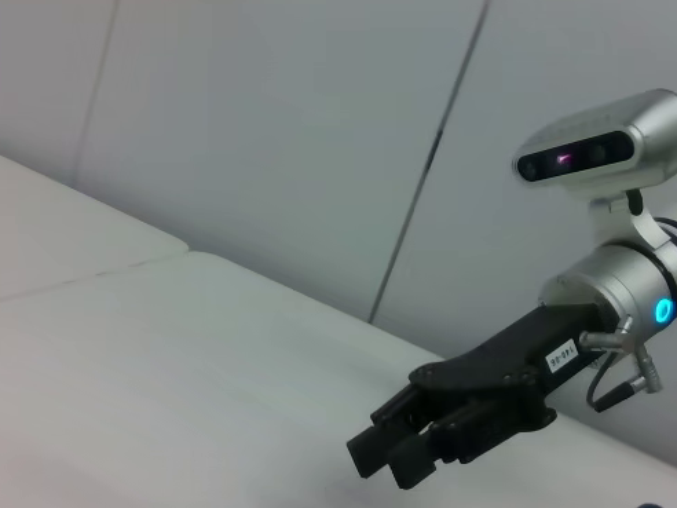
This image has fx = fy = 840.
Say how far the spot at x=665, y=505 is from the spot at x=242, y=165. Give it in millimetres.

About 517mm.

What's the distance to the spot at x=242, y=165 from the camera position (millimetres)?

About 901mm.

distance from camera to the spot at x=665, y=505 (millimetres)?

About 673mm.

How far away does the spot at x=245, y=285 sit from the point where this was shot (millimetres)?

About 833mm.

